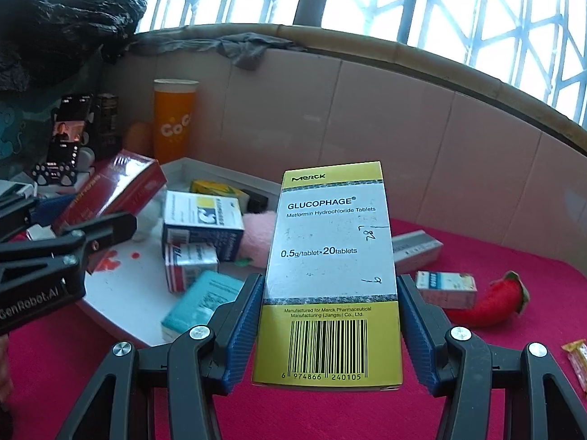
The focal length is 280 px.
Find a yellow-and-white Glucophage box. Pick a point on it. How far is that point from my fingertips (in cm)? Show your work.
Where the fingertips would meet: at (330, 291), depth ≈ 12.9 cm
Yellow-and-white Glucophage box: at (330, 311), depth ≈ 10.1 cm
Forward = object depth - fingertip depth = 10.1 - 12.9 = -2.8 cm
Right of the fingertips ≈ 0.0 cm
Down from the fingertips ≈ 0.0 cm
Distance = sqrt(forward^2 + right^2 + down^2) = sqrt((-2.8)^2 + 0.0^2 + 0.0^2) = 2.8 cm
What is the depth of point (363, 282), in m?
0.106
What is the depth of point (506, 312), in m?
0.249
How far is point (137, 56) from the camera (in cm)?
43.0
